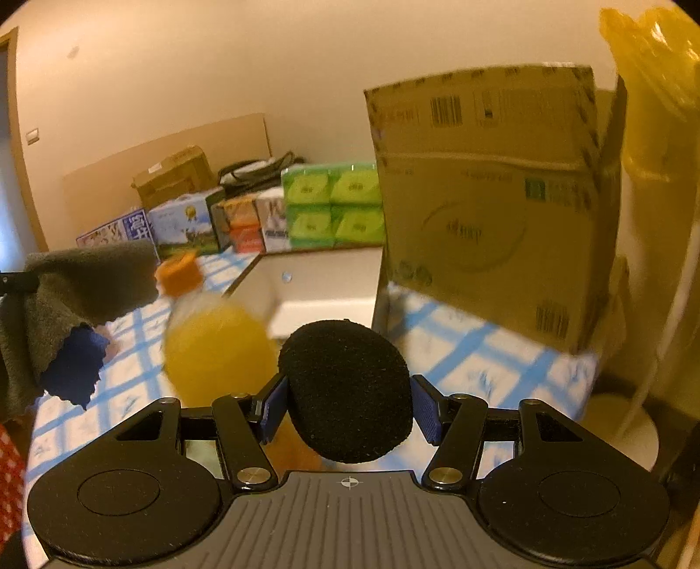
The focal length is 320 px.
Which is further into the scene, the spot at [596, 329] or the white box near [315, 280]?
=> The white box near [315, 280].
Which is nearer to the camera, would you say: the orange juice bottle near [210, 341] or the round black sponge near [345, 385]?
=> The round black sponge.
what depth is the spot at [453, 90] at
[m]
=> 0.372 metres.
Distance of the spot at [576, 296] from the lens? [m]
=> 0.367 metres.
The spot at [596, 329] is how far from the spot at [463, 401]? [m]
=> 0.519 metres.
